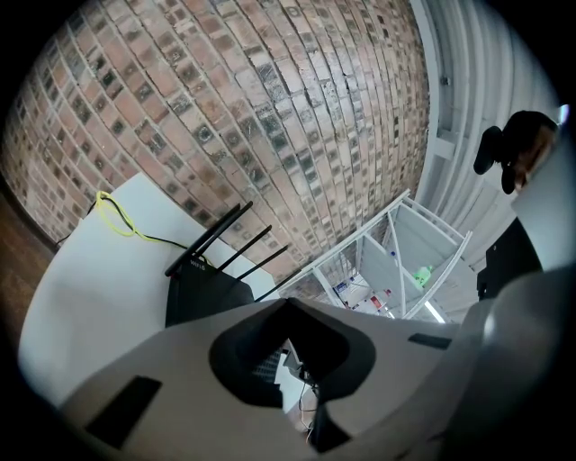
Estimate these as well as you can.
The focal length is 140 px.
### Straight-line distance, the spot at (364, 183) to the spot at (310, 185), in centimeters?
37.9 cm.

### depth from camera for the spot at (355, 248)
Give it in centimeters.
120.9 cm.

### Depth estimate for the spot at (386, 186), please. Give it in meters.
0.836 m.

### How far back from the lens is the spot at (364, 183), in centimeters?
71.4 cm.

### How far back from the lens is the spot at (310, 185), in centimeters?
57.6 cm.

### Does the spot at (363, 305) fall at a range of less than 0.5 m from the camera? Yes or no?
No.

